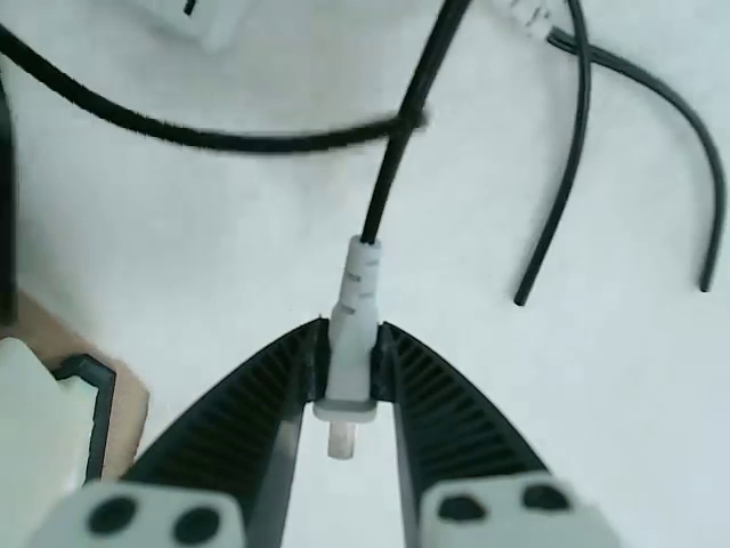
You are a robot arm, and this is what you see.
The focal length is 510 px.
Which is at a greater distance from the camera, the point at (260, 215) or the point at (660, 395)?
=> the point at (660, 395)
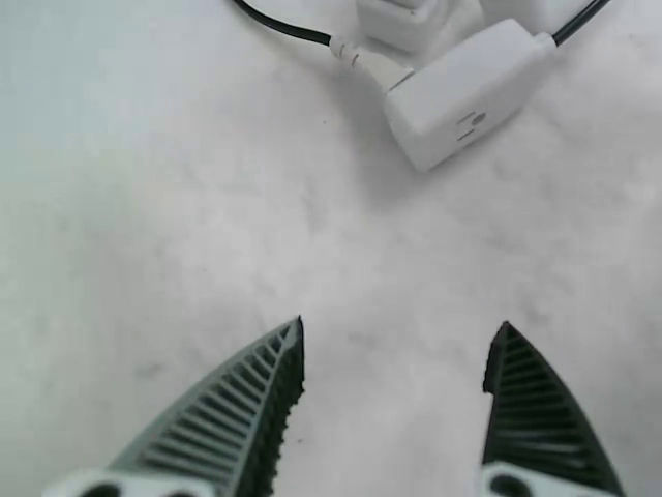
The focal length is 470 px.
Which is at a greater distance from the camera, the point at (249, 20) or the point at (453, 251)?
=> the point at (249, 20)
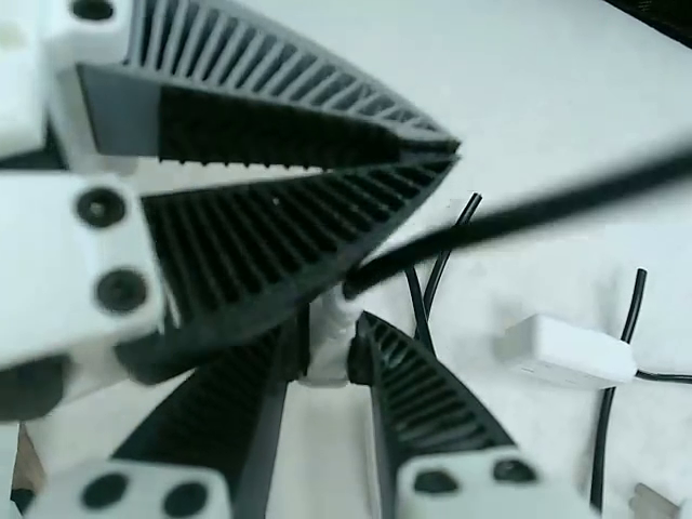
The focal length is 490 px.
Which is at a greater distance from the camera, the point at (129, 282) or the point at (493, 203)?
=> the point at (493, 203)
